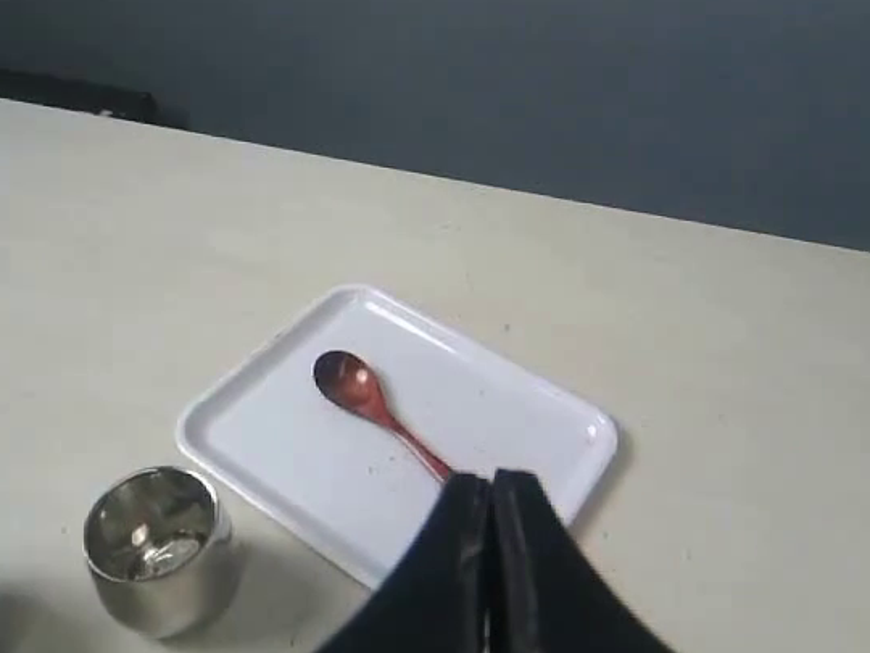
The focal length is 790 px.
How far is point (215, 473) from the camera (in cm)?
51.8
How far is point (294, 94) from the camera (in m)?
1.097
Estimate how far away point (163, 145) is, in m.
0.759
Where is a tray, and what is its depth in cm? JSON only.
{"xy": [323, 469], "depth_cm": 53.0}
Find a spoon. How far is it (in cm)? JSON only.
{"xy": [343, 378], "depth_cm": 56.4}
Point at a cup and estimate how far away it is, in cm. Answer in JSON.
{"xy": [161, 552], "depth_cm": 45.6}
